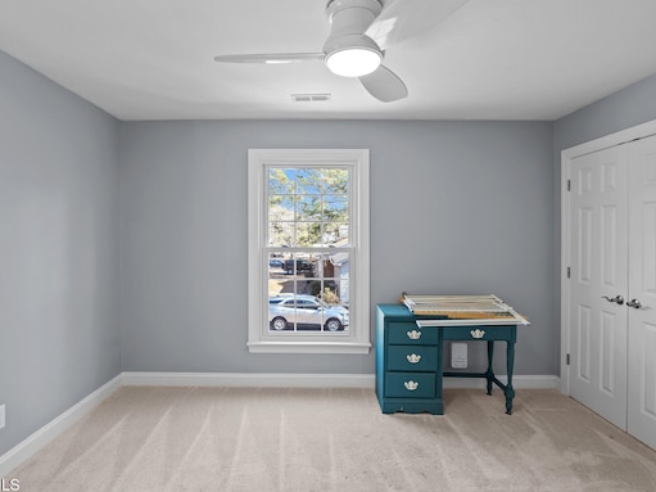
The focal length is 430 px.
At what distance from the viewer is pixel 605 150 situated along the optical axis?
325cm

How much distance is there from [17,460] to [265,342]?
193cm

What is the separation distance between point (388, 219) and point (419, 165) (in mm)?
565

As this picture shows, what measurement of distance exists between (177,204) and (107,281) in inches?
35.4

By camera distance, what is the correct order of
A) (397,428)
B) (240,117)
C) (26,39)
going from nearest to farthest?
(26,39), (397,428), (240,117)

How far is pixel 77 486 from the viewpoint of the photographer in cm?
235

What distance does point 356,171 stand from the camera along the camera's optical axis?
390 cm

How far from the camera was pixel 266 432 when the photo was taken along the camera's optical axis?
3.02 metres

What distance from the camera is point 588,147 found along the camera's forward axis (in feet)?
11.2

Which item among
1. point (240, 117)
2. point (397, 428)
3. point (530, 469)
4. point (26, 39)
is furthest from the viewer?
point (240, 117)

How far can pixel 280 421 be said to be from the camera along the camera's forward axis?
126 inches

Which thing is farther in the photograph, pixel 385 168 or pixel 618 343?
pixel 385 168

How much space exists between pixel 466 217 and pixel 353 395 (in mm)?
1877

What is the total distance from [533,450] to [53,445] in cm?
315

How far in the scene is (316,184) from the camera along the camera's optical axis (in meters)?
3.95

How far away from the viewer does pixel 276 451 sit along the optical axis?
2.77 metres

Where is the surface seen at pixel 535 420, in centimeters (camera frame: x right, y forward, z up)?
(155, 328, -131)

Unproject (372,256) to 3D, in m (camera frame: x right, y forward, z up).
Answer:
(0.41, 3.91, -0.09)

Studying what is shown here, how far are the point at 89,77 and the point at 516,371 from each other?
13.8ft

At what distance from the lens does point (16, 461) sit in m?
2.51

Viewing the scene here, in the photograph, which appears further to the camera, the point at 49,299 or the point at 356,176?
the point at 356,176

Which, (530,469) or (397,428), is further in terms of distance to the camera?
(397,428)

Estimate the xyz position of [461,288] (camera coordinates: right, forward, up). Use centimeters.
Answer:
(121, 393, -38)
